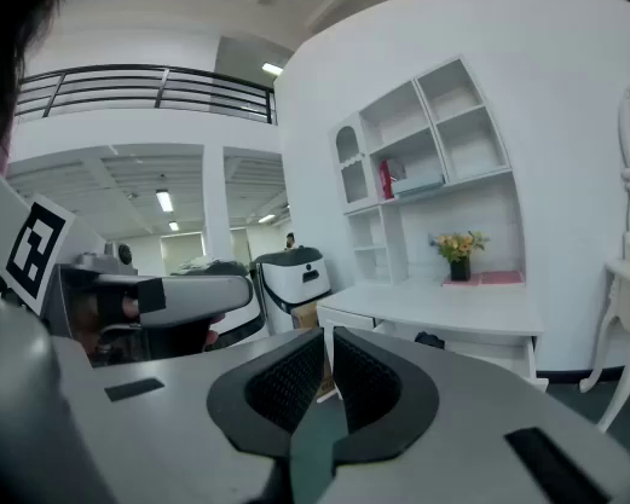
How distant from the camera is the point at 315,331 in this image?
0.104 metres

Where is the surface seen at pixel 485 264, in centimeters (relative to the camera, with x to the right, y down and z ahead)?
(91.9, 8.7, 75.3)

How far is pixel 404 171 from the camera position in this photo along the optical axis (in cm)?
101.0

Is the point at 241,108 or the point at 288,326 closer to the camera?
the point at 288,326

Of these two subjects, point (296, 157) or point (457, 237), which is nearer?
point (457, 237)

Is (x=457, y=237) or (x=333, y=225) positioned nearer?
(x=457, y=237)

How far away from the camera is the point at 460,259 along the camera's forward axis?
722mm

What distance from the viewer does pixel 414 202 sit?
1.021 m

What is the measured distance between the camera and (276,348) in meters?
0.087

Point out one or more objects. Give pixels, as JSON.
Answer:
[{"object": "umbrella", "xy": [429, 341]}, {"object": "drawer", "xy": [492, 351]}]

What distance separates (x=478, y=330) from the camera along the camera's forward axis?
1.346 ft

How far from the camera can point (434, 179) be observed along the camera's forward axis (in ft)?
2.177

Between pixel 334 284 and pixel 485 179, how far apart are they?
4.632 ft

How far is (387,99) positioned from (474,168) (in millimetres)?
655

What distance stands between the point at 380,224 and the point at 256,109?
239.8 centimetres

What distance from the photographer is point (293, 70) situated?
5.462ft

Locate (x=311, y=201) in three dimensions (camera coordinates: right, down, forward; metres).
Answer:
(-0.041, -0.504, 1.777)

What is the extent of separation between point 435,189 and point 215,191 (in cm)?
186.0
